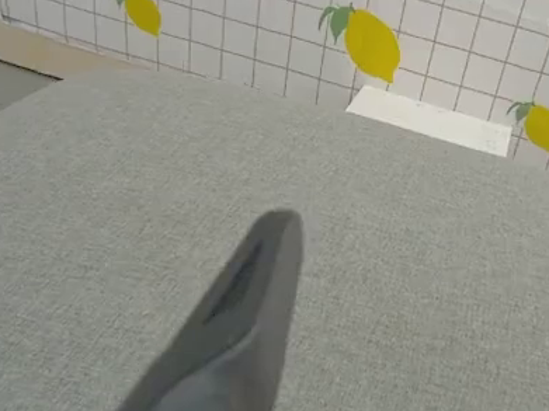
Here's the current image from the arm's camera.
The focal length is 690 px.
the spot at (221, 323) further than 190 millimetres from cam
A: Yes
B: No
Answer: B
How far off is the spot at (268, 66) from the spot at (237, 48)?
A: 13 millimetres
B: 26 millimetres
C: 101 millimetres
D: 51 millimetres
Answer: D
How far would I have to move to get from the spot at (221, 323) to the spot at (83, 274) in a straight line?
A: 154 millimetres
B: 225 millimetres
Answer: B
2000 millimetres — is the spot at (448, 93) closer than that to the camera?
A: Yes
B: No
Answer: A
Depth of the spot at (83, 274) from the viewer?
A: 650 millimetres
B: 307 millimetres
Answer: B
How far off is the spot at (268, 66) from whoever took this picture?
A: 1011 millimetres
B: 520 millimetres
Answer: A
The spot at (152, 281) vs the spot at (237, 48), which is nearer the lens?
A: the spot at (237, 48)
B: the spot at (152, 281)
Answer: B
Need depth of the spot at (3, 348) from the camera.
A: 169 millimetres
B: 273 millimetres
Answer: B
